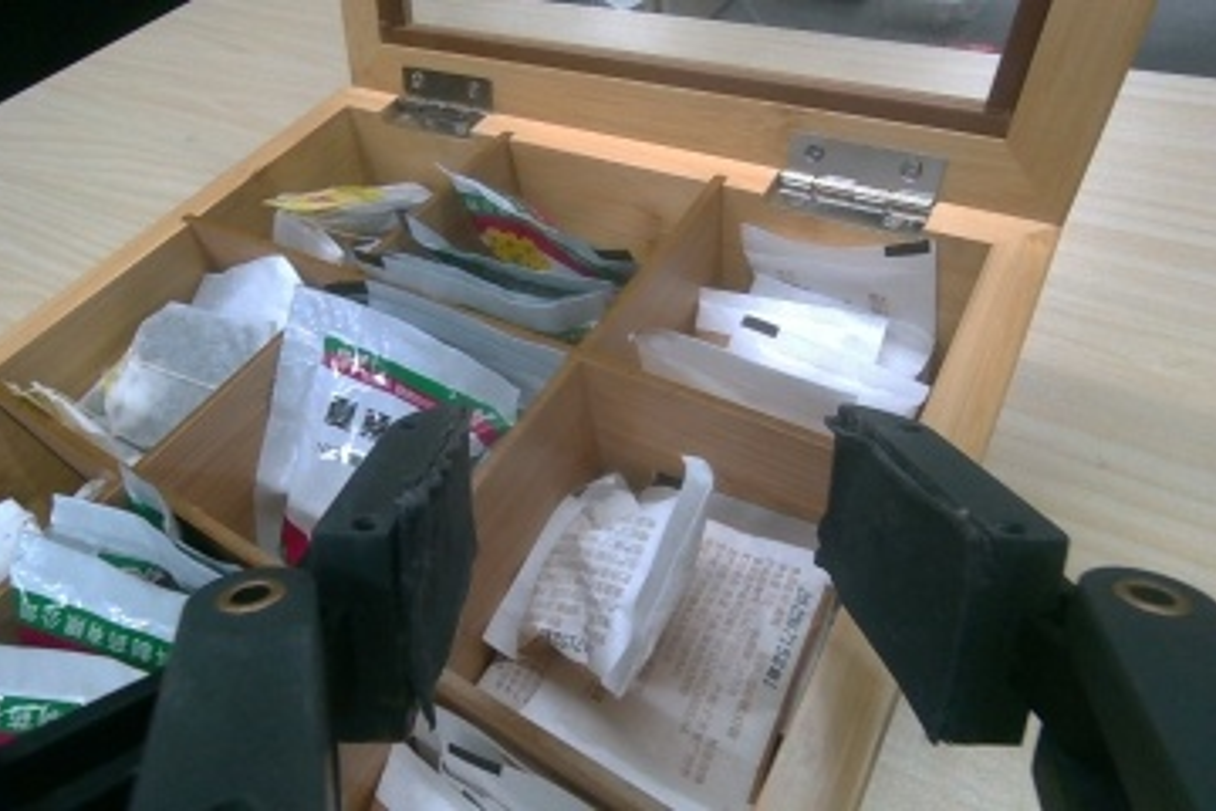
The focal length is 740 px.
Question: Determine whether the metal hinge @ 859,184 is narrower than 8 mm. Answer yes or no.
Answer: no

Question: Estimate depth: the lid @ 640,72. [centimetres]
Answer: 20.3 cm

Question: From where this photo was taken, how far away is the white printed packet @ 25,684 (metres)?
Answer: 0.124 m

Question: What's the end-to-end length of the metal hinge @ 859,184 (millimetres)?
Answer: 38 mm

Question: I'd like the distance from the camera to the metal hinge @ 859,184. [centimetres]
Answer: 18.3 cm

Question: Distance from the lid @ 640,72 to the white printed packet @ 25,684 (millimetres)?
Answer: 195 mm

